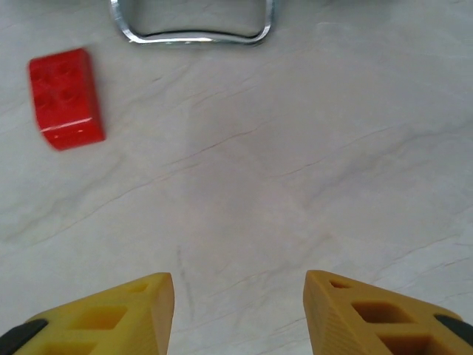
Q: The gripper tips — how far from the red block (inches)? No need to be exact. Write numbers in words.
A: six inches
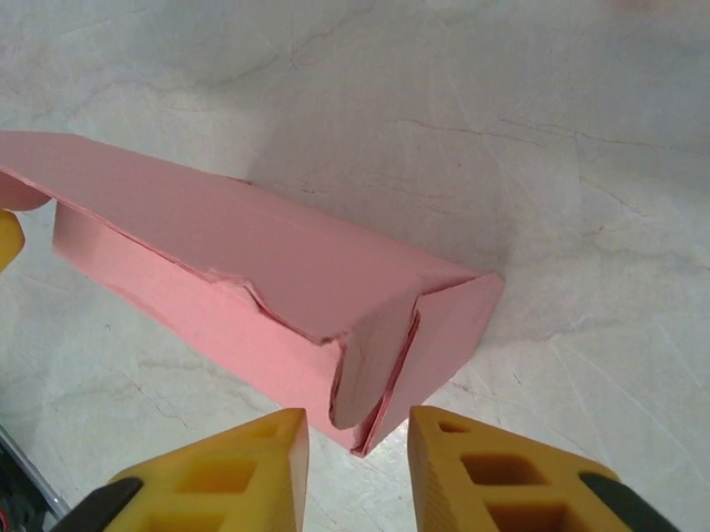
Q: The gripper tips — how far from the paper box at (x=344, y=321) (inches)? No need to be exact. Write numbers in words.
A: one inch
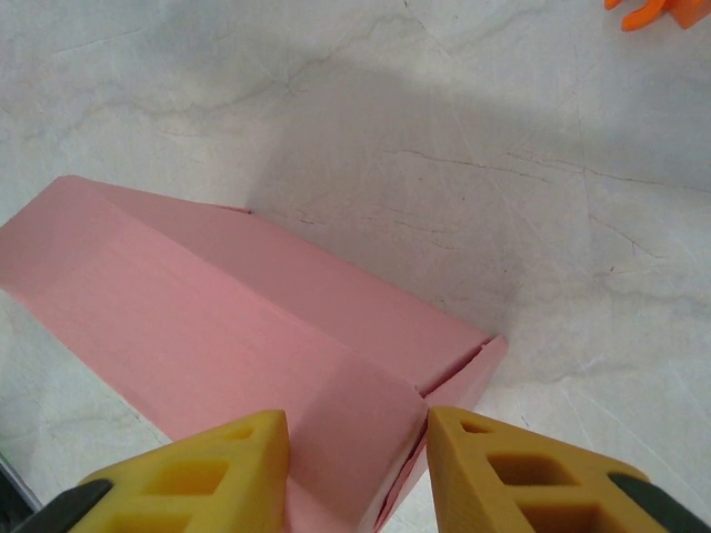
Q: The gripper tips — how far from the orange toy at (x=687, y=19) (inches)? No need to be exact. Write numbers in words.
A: seven inches
